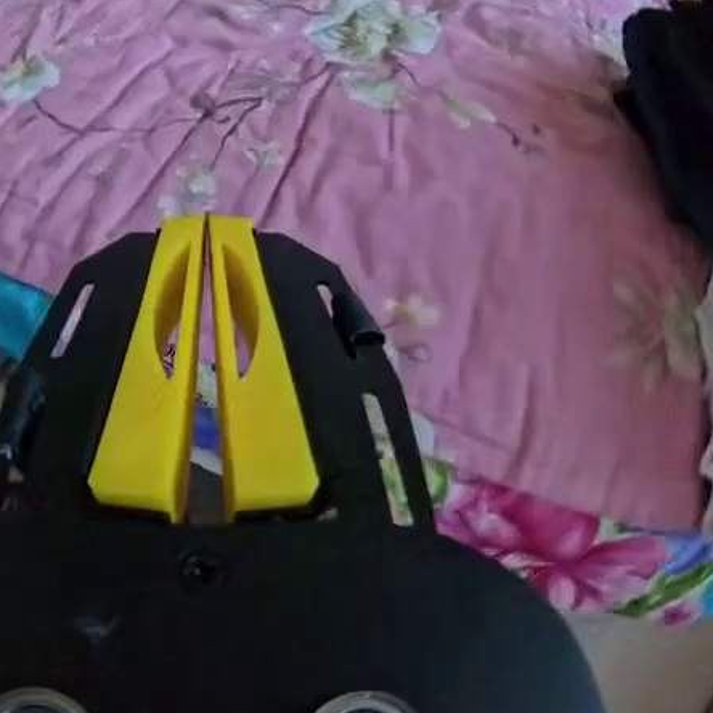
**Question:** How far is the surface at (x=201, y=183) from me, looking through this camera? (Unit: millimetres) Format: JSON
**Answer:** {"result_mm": 360}

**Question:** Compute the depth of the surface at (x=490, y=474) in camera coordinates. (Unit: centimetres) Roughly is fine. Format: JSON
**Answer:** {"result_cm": 35}

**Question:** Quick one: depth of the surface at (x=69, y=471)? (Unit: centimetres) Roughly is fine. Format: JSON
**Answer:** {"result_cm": 6}

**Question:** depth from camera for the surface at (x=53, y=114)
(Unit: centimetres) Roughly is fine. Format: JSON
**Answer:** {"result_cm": 35}

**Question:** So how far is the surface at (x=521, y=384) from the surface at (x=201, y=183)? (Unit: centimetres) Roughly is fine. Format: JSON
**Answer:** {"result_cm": 32}

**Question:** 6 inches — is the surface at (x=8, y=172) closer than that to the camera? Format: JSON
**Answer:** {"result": false}

